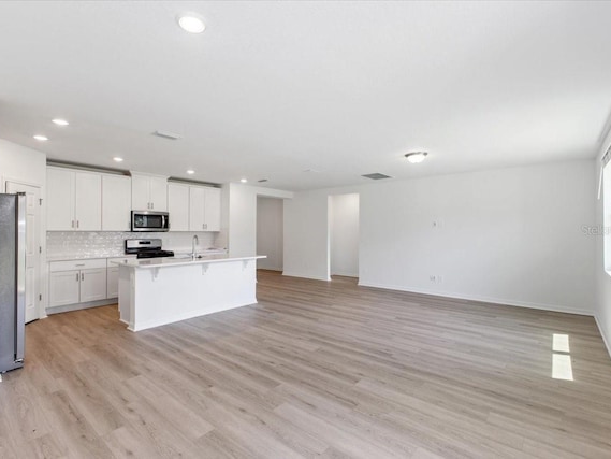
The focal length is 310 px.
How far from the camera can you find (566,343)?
154 inches

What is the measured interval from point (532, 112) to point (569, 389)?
8.31ft

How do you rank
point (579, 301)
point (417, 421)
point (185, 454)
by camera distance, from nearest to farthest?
1. point (185, 454)
2. point (417, 421)
3. point (579, 301)

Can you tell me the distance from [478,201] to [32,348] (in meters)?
7.20

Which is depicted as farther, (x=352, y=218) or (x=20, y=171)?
(x=352, y=218)

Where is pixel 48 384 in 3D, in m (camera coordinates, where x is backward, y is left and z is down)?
(-2.62, 2.21, 1.33)

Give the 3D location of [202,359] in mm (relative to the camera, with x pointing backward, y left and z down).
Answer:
(-3214, 1072, 1346)

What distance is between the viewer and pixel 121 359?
316 centimetres

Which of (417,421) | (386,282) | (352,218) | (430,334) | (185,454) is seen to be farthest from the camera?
(352,218)

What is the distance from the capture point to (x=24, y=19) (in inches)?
66.8

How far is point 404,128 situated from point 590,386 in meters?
2.95

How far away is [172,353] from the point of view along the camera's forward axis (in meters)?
3.37

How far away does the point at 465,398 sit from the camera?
2591 mm

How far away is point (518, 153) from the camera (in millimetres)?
4803

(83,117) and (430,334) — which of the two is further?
(430,334)

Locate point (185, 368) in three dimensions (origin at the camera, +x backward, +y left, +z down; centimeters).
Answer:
(-300, 117, 134)

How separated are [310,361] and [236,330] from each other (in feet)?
4.43

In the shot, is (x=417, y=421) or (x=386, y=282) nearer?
(x=417, y=421)

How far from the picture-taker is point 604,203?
4.33m

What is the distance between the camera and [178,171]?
6.09m

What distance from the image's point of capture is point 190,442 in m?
1.95

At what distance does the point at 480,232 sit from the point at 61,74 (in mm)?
6569

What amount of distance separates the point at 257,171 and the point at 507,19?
4786 millimetres
